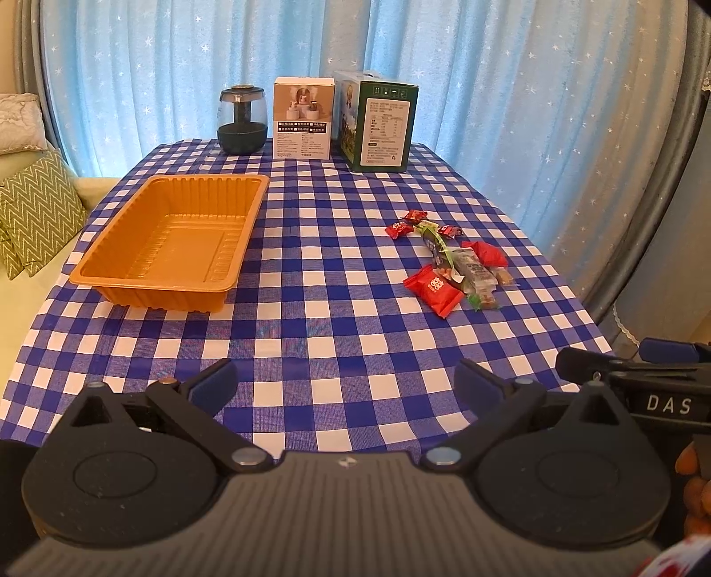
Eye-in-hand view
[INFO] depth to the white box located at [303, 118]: 66.7 centimeters
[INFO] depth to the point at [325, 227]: 51.3 centimeters
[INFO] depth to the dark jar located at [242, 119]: 69.3 centimeters
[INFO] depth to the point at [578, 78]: 70.6 centimeters
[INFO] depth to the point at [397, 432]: 27.3 centimeters
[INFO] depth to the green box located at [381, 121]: 62.2 centimeters
